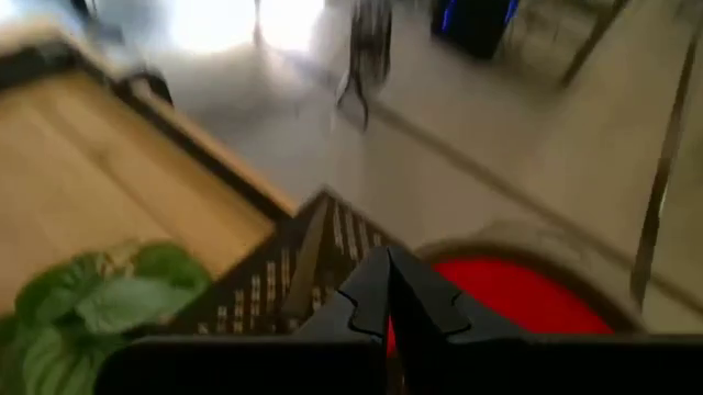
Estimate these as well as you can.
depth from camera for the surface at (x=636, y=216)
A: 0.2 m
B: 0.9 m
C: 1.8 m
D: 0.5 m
C
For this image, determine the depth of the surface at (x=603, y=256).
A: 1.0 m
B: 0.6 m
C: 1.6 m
C
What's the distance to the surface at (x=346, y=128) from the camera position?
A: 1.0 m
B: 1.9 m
B
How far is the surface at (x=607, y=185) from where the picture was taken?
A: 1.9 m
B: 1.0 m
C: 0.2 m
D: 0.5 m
A
